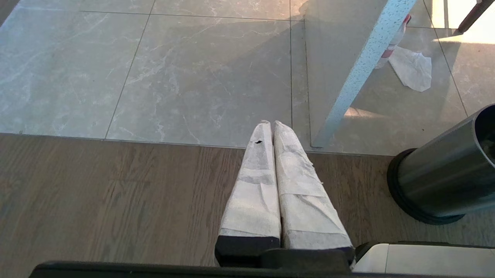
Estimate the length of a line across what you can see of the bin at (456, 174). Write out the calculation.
True span ≈ 18.1 cm
Endpoints: (436, 137), (475, 209)
Span in pixels = √((475 − 436)² + (209 − 137)²) = 82 px
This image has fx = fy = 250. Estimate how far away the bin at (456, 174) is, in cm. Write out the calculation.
Depth = focal length × true span / span in pixels = 250 × 18.1 / 82 = 55.2 cm
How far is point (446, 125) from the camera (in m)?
0.85
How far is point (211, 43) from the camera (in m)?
1.01
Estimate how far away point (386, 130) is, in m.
0.84
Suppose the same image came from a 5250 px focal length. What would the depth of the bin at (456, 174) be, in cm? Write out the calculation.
Depth = focal length × true span / span in pixels = 5250 × 18.1 / 82 = 1158.8 cm
